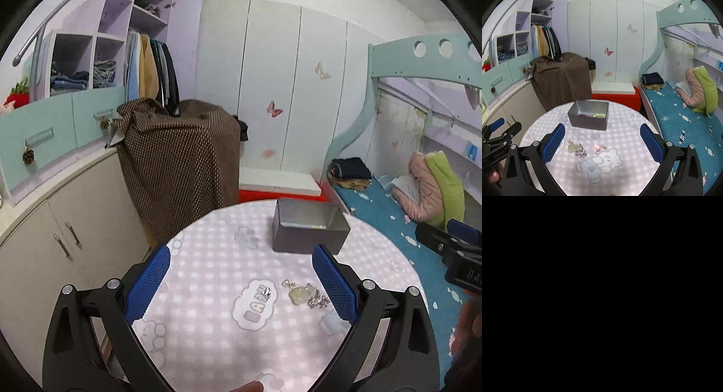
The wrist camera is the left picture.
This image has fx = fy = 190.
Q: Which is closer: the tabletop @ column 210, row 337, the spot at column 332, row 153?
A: The tabletop @ column 210, row 337.
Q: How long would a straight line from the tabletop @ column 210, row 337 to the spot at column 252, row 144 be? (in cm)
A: About 137.8cm.
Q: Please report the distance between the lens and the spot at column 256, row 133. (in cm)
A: About 138.6cm.
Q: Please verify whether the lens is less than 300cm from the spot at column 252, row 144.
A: Yes.
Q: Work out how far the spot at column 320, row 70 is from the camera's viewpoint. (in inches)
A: About 42.5in.
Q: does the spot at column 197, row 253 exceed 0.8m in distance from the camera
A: No.
